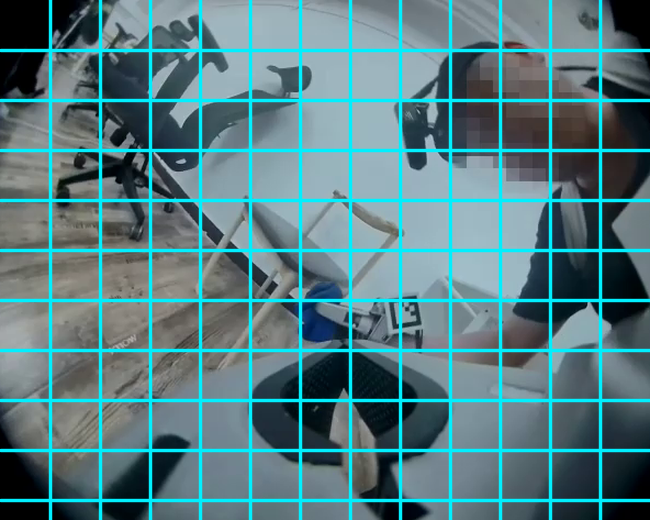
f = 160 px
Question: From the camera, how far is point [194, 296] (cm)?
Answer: approx. 54.8 cm

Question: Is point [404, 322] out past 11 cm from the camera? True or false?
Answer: true

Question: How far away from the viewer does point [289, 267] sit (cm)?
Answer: approx. 33.7 cm

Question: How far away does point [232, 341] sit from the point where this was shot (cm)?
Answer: approx. 51.9 cm

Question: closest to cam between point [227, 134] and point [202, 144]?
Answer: point [202, 144]

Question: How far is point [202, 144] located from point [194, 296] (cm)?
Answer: approx. 64.5 cm

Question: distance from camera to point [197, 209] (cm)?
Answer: approx. 92.5 cm

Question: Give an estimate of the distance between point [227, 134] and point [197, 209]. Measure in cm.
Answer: approx. 53.1 cm

